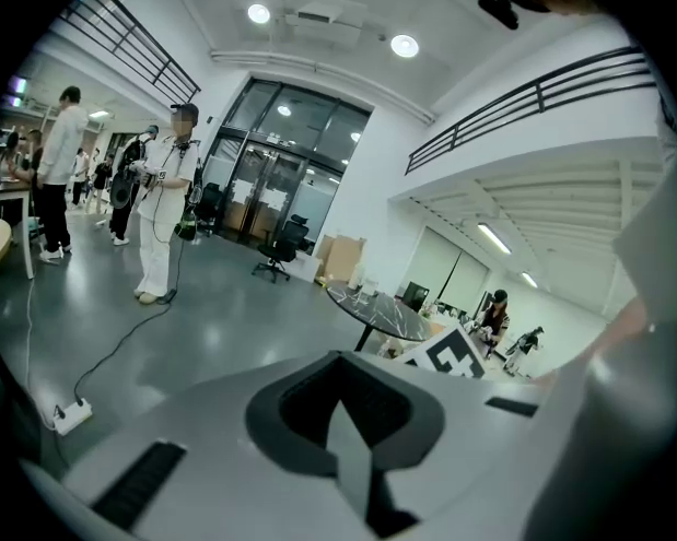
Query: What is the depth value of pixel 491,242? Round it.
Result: ~10 ft
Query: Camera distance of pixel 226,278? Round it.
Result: ~6 ft
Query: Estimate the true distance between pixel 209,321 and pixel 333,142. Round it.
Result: ~14 ft
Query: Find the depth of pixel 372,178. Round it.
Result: ~11 ft
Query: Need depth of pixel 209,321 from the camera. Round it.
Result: ~4 ft
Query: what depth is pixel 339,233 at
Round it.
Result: ~12 ft
